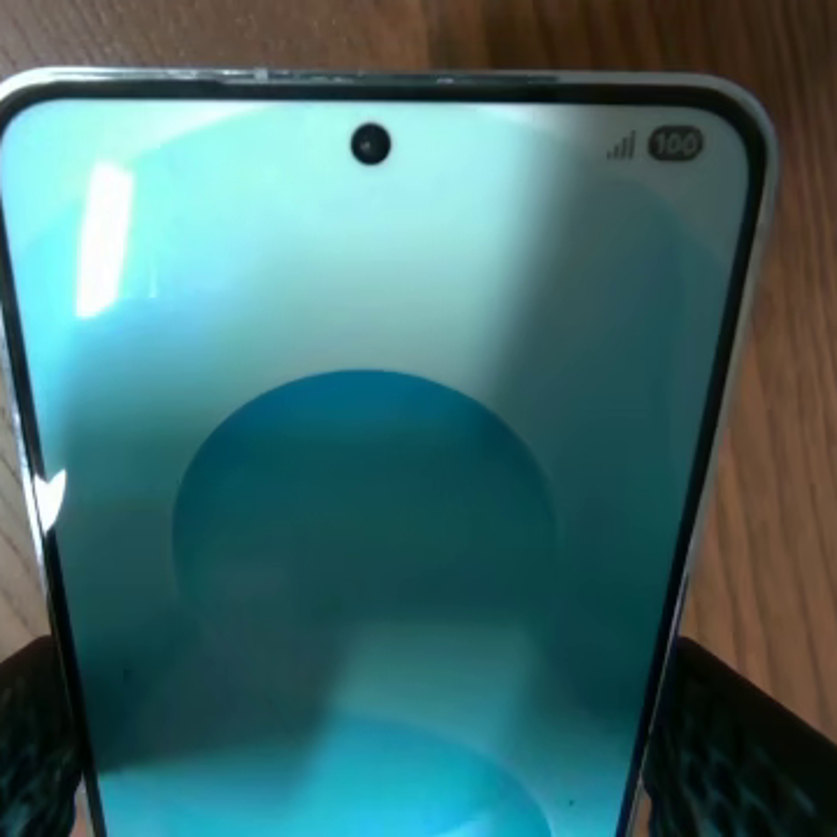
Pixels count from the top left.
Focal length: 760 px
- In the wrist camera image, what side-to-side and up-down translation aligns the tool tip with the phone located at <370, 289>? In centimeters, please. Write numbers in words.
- zero centimetres right / five centimetres up
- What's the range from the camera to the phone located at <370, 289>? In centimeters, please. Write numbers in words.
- seven centimetres
